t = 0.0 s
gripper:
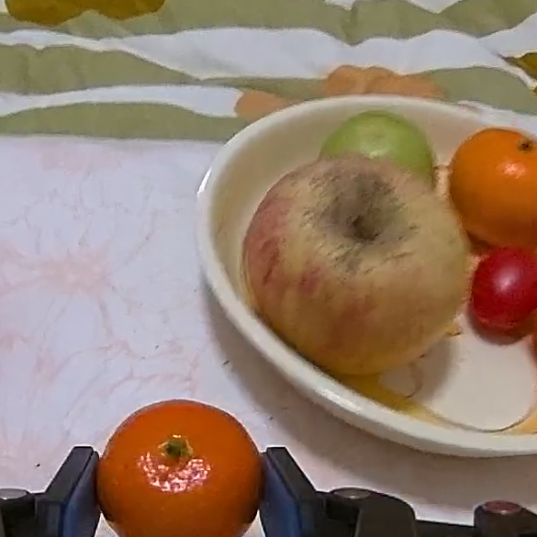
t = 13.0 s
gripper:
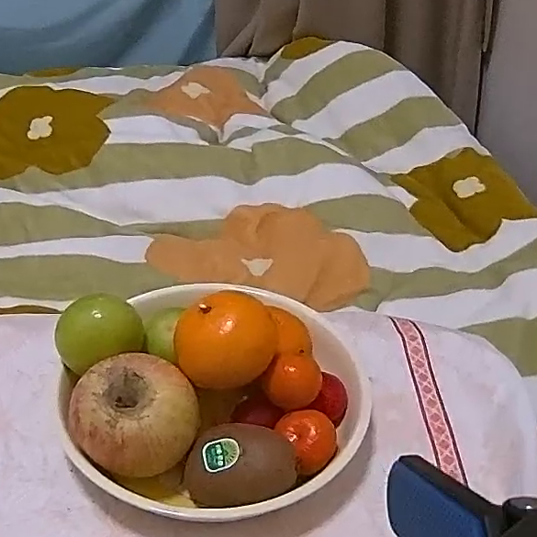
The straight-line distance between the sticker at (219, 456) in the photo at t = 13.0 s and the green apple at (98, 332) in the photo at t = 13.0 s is 11.0 centimetres.
